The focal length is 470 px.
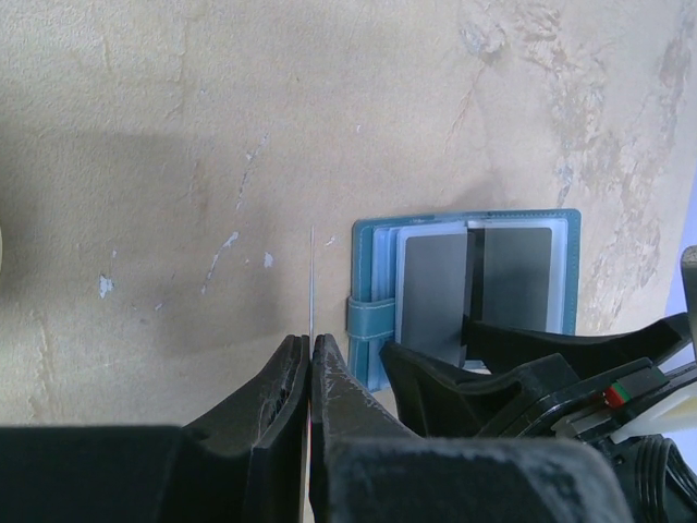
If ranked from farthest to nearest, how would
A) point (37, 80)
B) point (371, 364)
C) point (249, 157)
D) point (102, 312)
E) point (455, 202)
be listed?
point (455, 202) > point (371, 364) > point (249, 157) > point (102, 312) > point (37, 80)

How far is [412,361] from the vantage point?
0.23 metres

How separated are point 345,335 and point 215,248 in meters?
0.09

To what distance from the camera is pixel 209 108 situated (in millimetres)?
186

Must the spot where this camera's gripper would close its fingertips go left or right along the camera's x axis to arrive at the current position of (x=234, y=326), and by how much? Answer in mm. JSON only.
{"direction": "left", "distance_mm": 41}

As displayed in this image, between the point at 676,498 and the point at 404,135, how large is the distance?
19.8cm

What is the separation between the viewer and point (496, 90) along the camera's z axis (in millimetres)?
303

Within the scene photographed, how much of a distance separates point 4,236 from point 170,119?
0.07 m

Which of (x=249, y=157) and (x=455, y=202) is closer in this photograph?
(x=249, y=157)

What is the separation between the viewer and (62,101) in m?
0.15

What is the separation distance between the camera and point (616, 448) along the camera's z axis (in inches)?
6.39

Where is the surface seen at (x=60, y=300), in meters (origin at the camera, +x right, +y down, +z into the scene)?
(-0.103, 0.014, 0.164)

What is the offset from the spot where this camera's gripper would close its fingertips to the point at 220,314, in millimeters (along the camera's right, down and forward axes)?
(-46, -3, 59)

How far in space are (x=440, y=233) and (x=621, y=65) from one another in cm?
27.6

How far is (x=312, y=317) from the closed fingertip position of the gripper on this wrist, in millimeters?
94

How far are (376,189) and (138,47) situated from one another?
131 millimetres

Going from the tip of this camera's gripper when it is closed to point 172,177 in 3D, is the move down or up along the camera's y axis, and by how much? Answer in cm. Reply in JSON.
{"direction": "up", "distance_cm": 5.9}

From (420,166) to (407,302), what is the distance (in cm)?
7.9

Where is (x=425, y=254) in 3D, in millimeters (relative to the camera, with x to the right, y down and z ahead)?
(44, -4, 271)

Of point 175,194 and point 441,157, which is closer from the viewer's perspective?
point 175,194

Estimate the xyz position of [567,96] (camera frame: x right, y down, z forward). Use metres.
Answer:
(0.168, -0.127, 0.362)

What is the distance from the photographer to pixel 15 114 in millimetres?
145

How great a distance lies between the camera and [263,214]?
211 mm

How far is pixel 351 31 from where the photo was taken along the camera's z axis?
222 mm

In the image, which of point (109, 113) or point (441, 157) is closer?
point (109, 113)

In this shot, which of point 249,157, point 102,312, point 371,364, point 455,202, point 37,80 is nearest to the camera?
point 37,80

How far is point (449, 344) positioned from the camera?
0.30 metres
